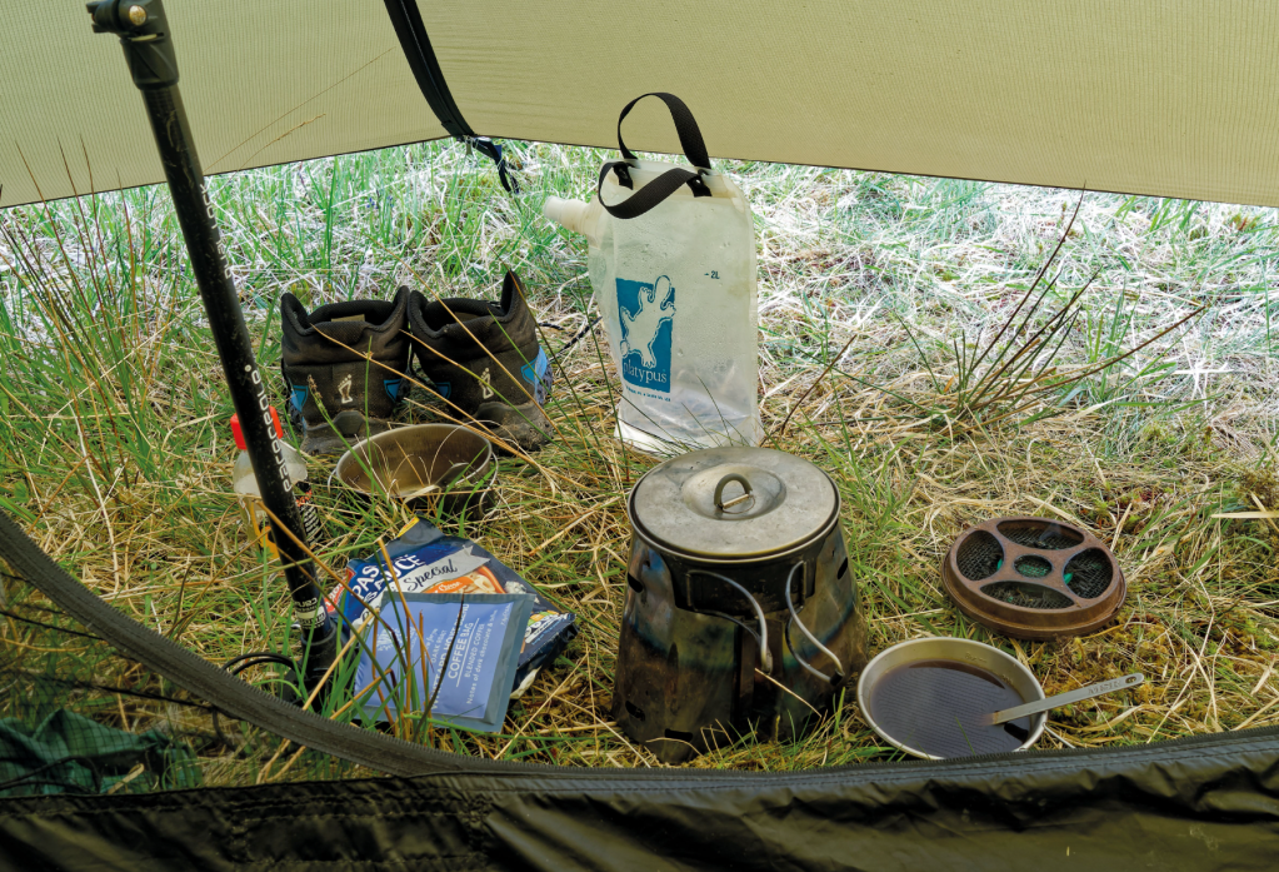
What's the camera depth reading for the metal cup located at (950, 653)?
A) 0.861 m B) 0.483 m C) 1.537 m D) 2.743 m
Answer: A) 0.861 m
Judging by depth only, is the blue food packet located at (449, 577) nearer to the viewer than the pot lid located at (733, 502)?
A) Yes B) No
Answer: B) No
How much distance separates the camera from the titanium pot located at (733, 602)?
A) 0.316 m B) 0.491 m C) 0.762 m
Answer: C) 0.762 m
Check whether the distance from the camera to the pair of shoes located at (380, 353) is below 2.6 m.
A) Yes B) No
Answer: A) Yes
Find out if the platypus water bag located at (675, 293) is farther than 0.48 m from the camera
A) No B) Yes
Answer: B) Yes
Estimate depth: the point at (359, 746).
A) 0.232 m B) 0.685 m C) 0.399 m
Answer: B) 0.685 m
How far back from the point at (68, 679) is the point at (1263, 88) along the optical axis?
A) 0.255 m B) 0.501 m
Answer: A) 0.255 m
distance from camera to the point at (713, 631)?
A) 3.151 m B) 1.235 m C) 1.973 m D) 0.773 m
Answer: D) 0.773 m
